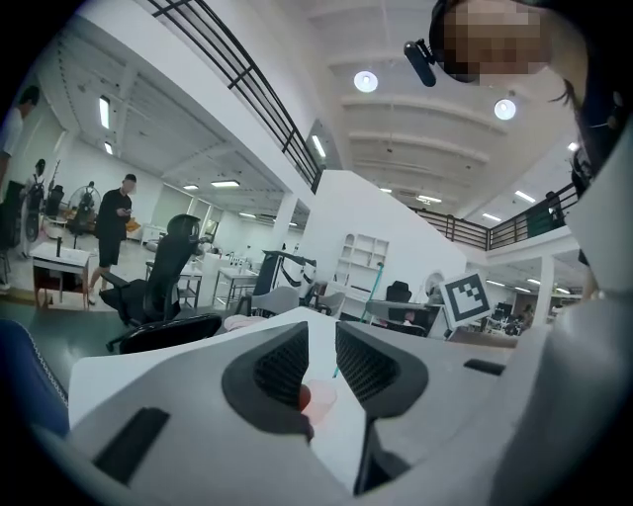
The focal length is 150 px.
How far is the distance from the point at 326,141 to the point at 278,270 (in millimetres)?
4387

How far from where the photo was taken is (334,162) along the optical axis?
5.145 meters

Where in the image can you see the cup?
(318, 397)

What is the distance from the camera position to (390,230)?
9.964 ft

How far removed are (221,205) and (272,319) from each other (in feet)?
19.759

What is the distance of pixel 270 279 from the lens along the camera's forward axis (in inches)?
90.41

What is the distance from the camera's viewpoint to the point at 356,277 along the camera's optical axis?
303.9cm

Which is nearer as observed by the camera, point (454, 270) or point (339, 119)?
point (454, 270)

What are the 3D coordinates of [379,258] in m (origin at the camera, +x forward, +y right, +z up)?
(2.978, 1.267, -0.151)

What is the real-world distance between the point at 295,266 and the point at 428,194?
7.377m

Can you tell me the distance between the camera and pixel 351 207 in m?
3.386

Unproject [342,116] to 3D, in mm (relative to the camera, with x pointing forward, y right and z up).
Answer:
(3921, 805, 4504)

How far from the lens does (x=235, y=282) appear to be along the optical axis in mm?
2240

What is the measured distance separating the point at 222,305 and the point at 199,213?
178.11 inches

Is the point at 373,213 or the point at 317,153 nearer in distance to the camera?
the point at 373,213

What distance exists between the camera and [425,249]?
2.782 metres

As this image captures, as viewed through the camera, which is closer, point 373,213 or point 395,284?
point 395,284

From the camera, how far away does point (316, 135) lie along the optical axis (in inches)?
160.00
